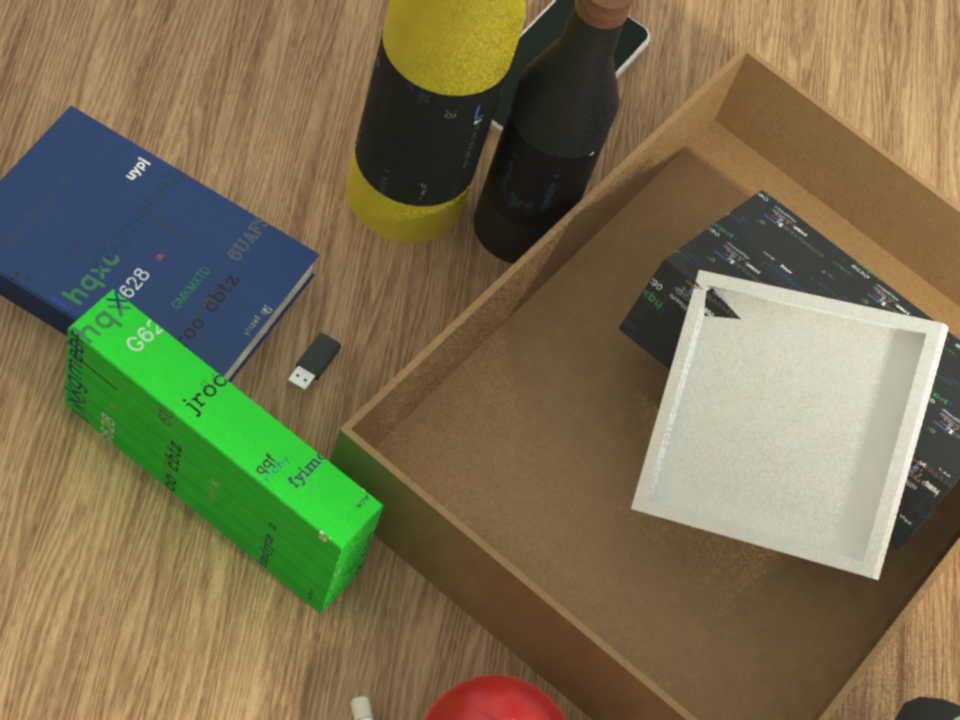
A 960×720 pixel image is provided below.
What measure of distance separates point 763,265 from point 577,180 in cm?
12.1

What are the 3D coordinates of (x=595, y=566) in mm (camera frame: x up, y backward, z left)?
(-120, -1179, -67)

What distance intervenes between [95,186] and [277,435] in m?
0.231

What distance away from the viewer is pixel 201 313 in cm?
118.9

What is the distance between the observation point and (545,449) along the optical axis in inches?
47.71

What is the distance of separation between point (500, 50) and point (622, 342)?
22.5cm

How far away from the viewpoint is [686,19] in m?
1.414

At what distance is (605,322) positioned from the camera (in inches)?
49.88

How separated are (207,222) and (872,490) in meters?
0.425

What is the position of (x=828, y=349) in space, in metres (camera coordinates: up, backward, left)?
(0.006, -1.119, -0.192)

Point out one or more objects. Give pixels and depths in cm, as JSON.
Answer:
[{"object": "box", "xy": [218, 451], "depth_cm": 107.8}, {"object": "USB stick", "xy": [314, 362], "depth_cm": 120.6}]

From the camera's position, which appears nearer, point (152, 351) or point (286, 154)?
point (152, 351)

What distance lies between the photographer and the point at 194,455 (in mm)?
1100

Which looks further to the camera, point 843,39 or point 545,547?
point 843,39

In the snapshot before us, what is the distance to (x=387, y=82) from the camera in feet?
3.816

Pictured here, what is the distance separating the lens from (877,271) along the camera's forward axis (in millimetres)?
1330

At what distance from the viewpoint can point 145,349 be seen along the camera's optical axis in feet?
3.603

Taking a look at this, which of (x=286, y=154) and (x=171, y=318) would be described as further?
(x=286, y=154)
